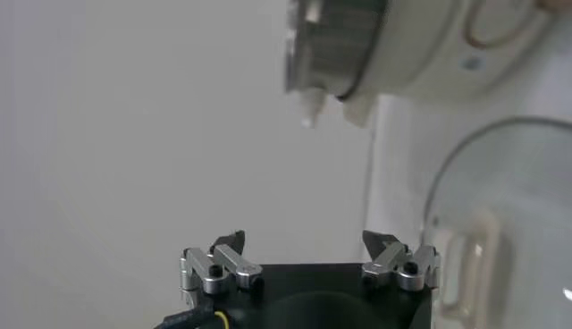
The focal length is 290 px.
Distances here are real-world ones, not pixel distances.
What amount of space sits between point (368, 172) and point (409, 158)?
186mm

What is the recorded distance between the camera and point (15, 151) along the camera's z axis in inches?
25.62

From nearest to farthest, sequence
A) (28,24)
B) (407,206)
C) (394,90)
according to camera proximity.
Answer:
(394,90) → (407,206) → (28,24)

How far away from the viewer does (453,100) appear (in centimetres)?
33.1

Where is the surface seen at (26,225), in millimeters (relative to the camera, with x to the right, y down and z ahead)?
(-607, 135, 671)

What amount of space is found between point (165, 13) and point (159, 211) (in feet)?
1.40

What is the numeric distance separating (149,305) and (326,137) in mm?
579

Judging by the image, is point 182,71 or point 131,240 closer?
point 182,71

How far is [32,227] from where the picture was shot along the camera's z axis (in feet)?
2.21

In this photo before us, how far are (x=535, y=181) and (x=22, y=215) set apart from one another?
0.93 m

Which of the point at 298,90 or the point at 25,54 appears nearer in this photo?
the point at 298,90

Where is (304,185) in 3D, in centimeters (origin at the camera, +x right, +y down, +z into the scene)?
(3.5, 4.1, 67.1)

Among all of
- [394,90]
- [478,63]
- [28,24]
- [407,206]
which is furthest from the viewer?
[28,24]

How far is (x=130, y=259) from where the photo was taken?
0.68 meters

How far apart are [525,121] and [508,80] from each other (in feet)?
0.16

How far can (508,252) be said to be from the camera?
0.27 metres

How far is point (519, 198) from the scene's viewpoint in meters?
0.27

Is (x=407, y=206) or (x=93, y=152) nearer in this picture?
(x=407, y=206)

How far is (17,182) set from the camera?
65.9cm

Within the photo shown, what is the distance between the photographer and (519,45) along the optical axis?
0.813 feet

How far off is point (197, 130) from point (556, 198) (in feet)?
1.95

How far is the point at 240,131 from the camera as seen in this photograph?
650mm

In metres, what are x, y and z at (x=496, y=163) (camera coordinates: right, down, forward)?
(0.212, -0.004, 0.297)
